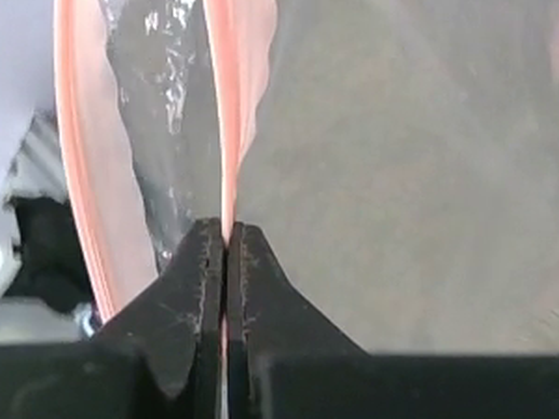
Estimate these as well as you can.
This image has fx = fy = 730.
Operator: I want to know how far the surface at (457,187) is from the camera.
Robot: 49.7 cm
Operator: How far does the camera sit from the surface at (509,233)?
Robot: 46.6 cm
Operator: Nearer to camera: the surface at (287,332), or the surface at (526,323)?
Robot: The surface at (287,332)
